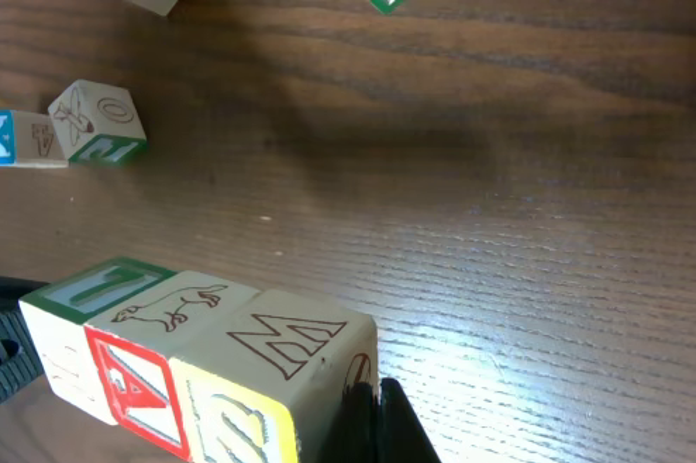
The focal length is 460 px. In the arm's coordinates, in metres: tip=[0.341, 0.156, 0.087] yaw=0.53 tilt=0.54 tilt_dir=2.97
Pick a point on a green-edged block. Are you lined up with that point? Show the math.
Green-edged block: at (110, 149)
Going straight down, the gripper lands at: (467, 320)
Offset right in the picture ≈ -0.183 m
Offset up in the picture ≈ 0.075 m
Picture right, in the arm's axes = (cos(yaw), sin(yaw)) = (cos(0.53), sin(0.53)) = (0.863, 0.506)
Picture up, in the arm's axes = (-sin(yaw), cos(yaw)) = (-0.506, 0.863)
Move = offset right * picture right + offset up * picture up = -0.183 * (0.863, 0.506) + 0.075 * (-0.506, 0.863) = (-0.196, -0.028) m
Goal = tip + move = (0.341, 0.156) + (-0.196, -0.028) = (0.145, 0.128) m
Length of the move = sqrt((-0.196)^2 + (-0.028)^2) = 0.198 m
Lined up (within 0.02 m)? 0.198 >= 0.02, so no
